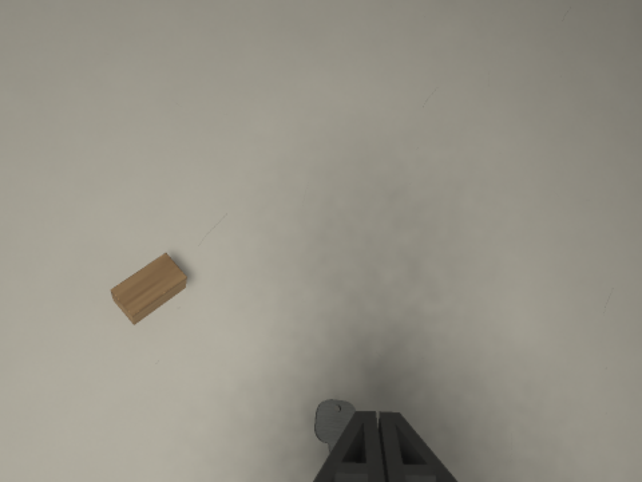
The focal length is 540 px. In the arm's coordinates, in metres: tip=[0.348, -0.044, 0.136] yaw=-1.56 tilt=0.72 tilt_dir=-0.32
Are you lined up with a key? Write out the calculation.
Key: pixel (332, 421)
Where the gripper would land if it went straight down: (253, 455)
Error right in the image ≈ 0.041 m
Error up in the image ≈ 0.019 m
Image right, in the arm's axes = (cos(yaw), sin(yaw)) = (cos(-1.56), sin(-1.56)) = (0.011, -1.000)
Image up, in the arm's axes = (-sin(yaw), cos(yaw)) = (1.000, 0.011)
Move = error right × image right + error up × image up = 0.041 × (0.011, -1.000) + 0.019 × (1.000, 0.011) = (0.019, -0.041) m
Target = tip + move = (0.348, -0.044) + (0.019, -0.041) = (0.367, -0.085) m
Distance to move = √(0.019² + (-0.041)²) = 0.045 m
Lined up (within 0.02 m)? 0.045 ≥ 0.02, so no
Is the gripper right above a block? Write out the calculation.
Block: pixel (149, 288)
Where the gripper would land if it went straight down: (253, 455)
Error right in the image ≈ -0.063 m
Error up in the image ≈ 0.076 m
Image right, in the arm's axes = (cos(yaw), sin(yaw)) = (cos(-1.56), sin(-1.56)) = (0.011, -1.000)
Image up, in the arm's axes = (-sin(yaw), cos(yaw)) = (1.000, 0.011)
Move = error right × image right + error up × image up = -0.063 × (0.011, -1.000) + 0.076 × (1.000, 0.011) = (0.075, 0.064) m
Target = tip + move = (0.348, -0.044) + (0.075, 0.064) = (0.423, 0.020) m
Distance to move = √(0.075² + 0.064²) = 0.099 m
Lined up (within 0.02 m)? 0.099 ≥ 0.02, so no
